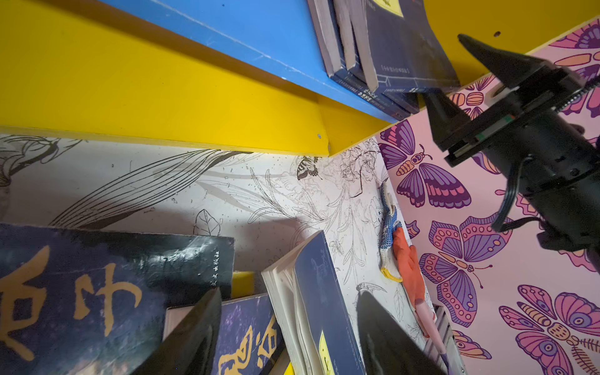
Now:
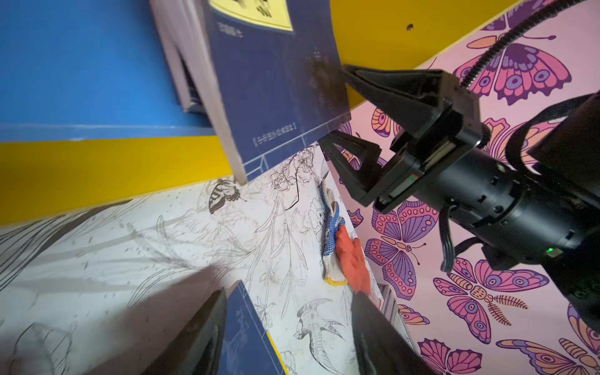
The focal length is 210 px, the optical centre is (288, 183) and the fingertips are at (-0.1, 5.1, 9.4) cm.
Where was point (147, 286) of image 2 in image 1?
[258, 214]
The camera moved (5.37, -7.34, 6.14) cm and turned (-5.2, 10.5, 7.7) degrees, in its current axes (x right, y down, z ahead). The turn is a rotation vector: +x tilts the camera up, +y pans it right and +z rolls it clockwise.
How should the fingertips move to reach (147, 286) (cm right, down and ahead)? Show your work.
In image 1: (258, 214)
Lens distortion: small
Corrected for the turn = (258, 214) rotated by (5.2, -10.5, -7.7) degrees = (221, 202)
Disparity in y = 202 - 286 = -84 px
Pixels from centre = 202 - 183 = 19 px
Depth = (focal length × move down - pixels from centre × move ahead) / disparity = (210 × (-7.34) - 19 × 6.14) / (-84) = (-1541.4 - 116.66) / (-84) = -1658.06 / (-84) = 19.7 cm
Right of the camera ≈ -13.2 cm
Down from the camera ≈ 9.1 cm
From the fingertips = (right, down, depth) - fingertips = (-13.2, 9.1, 19.7) - (-0.1, 5.1, 9.4) = (-13.1, 4.0, 10.3) cm
Between the fingers? no
